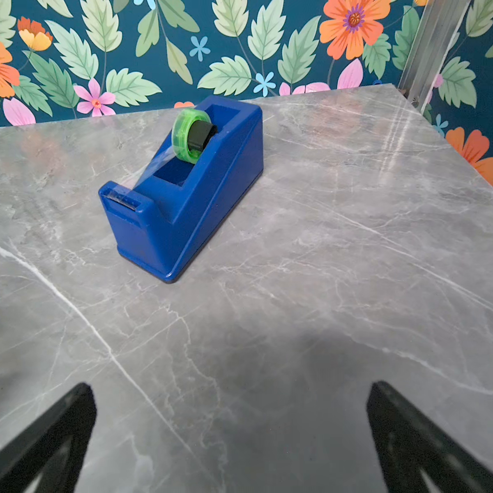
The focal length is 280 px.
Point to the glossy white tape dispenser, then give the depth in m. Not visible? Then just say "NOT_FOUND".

NOT_FOUND

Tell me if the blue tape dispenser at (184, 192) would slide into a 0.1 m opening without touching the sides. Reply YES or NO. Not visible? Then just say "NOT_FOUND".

YES

